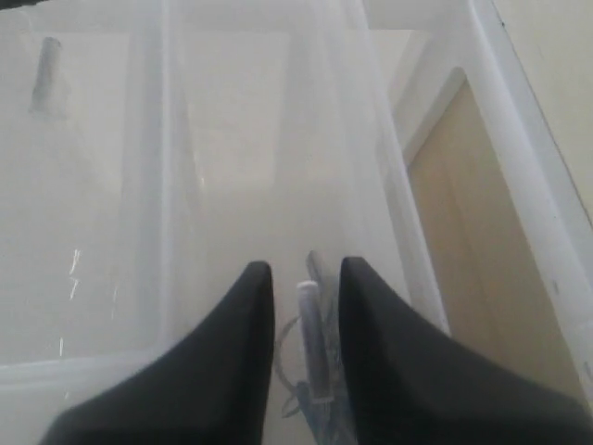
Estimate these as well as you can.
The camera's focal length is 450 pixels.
what depth is the spot at pixel <486, 120> at
A: 18.6 inches
B: 4.1 inches
C: 8.8 inches
D: 39.6 inches
C

